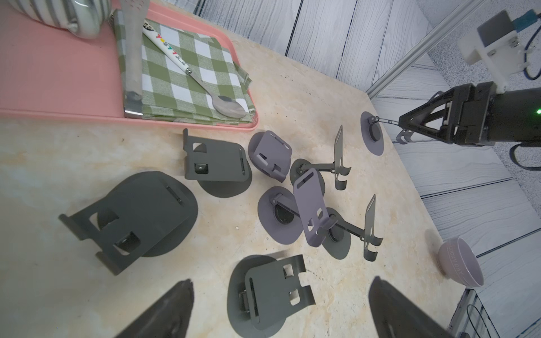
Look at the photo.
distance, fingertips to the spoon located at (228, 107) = 255 mm
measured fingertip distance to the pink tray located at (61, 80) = 284 mm
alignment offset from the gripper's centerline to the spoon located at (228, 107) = left 73 mm, then up 49 mm
